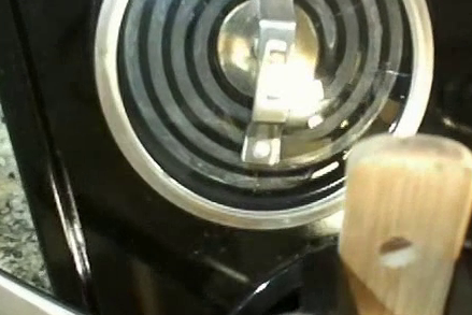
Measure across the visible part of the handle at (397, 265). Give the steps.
Actual size ≈ 2.3 cm
Edge pixels: (339, 250), (451, 280)
Apparent size = √((451 - 339)² + (280 - 250)²) = 116 px
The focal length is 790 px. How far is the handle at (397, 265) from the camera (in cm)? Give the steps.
Depth = focal length × actual size / apparent size = 790 × 2.3 / 116 = 15.7 cm
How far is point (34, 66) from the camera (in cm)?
41.6
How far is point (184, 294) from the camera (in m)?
0.461
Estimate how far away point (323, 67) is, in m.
0.424
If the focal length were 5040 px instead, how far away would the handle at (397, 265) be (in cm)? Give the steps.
Depth = focal length × actual size / apparent size = 5040 × 2.3 / 116 = 99.9 cm
